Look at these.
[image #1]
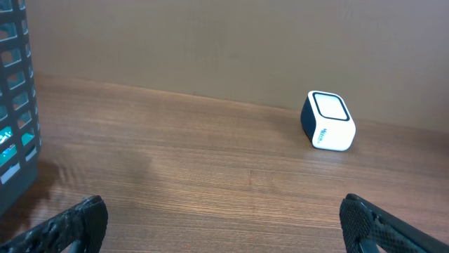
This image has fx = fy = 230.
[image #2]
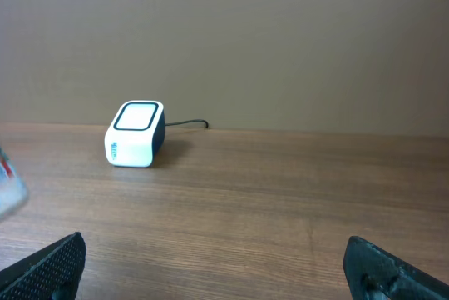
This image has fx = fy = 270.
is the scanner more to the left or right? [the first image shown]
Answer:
right
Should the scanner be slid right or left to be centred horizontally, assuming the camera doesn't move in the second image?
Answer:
right
